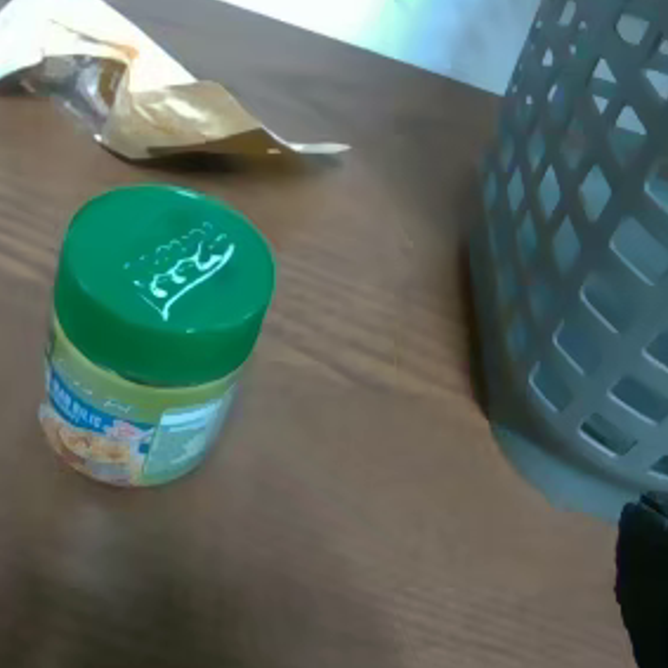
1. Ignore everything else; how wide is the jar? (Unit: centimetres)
6.0 cm
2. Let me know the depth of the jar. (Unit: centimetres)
20.9 cm
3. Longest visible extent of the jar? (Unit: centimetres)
10.2 cm
